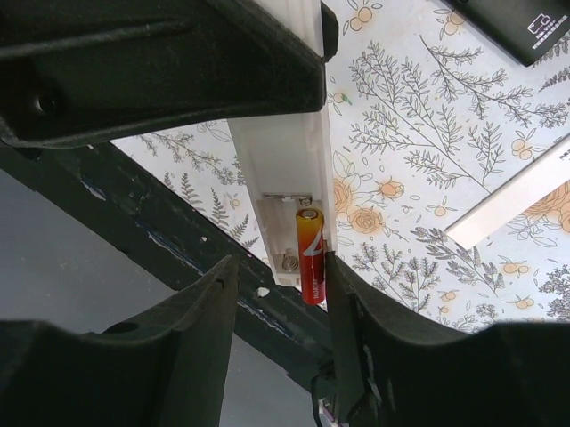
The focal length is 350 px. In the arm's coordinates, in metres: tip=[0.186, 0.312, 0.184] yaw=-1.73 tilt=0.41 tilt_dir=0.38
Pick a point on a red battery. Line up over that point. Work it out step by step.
Red battery: at (309, 218)
Where the gripper would land: (285, 254)
Gap right in the image ≈ 0.012 m
Gap up in the image ≈ 0.025 m
Image right, in the arm's axes = (cos(yaw), sin(yaw)) = (cos(-1.73), sin(-1.73)) = (-0.159, -0.987)
Image up, in the arm's axes = (-sin(yaw), cos(yaw)) = (0.987, -0.159)
Move = gap right × image right + gap up × image up = 0.012 × (-0.159, -0.987) + 0.025 × (0.987, -0.159) = (0.023, -0.016) m
Goal = tip + move = (0.186, 0.312) + (0.023, -0.016) = (0.209, 0.296) m
Length of the move = √(0.023² + (-0.016)²) = 0.028 m
Lined up before moving (within 0.02 m)? 0.028 ≥ 0.02, so no
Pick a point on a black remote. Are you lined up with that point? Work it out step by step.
Black remote: at (525, 27)
Where the gripper would land: (285, 254)
Gap right in the image ≈ 0.119 m
Gap up in the image ≈ 0.087 m
Image right, in the arm's axes = (cos(yaw), sin(yaw)) = (cos(-1.73), sin(-1.73)) = (-0.159, -0.987)
Image up, in the arm's axes = (-sin(yaw), cos(yaw)) = (0.987, -0.159)
Move = gap right × image right + gap up × image up = 0.119 × (-0.159, -0.987) + 0.087 × (0.987, -0.159) = (0.067, -0.131) m
Goal = tip + move = (0.186, 0.312) + (0.067, -0.131) = (0.253, 0.181) m
Length of the move = √(0.067² + (-0.131)²) = 0.147 m
Lined up (within 0.02 m)? 0.147 ≥ 0.02, so no
